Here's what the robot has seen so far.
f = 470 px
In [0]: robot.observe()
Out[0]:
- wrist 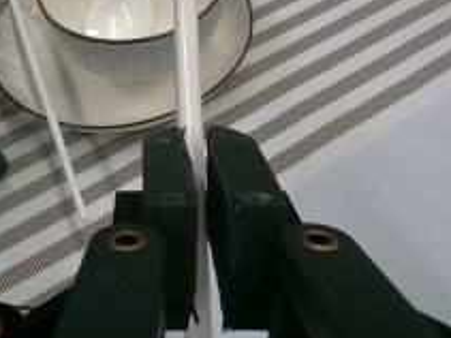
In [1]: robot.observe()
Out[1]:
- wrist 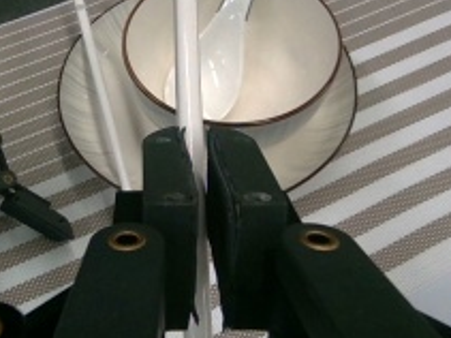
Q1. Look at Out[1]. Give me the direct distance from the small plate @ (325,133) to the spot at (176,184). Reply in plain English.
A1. The Euclidean distance from the small plate @ (325,133) to the spot at (176,184) measures 20.5 cm.

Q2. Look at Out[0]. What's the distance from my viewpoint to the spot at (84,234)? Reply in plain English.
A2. The spot at (84,234) lies at roughly 25.8 cm from the camera.

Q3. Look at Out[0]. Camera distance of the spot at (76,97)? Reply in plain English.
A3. The depth of the spot at (76,97) is 29.9 cm.

